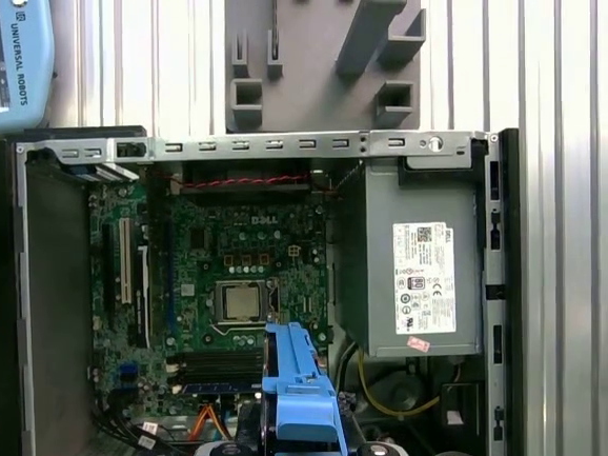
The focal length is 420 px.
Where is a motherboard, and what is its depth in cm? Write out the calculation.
Pixel: (193, 276)
Opposite edges: (93, 300), (327, 294)
Apparent size = √((327 - 93)² + (300 - 294)²) = 234 px
True size ≈ 24.2 cm
Depth = focal length · true size / apparent size = 420 · 24.2 / 234 = 43.4 cm
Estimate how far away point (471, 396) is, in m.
0.293
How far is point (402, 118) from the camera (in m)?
0.423
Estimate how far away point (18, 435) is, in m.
0.274
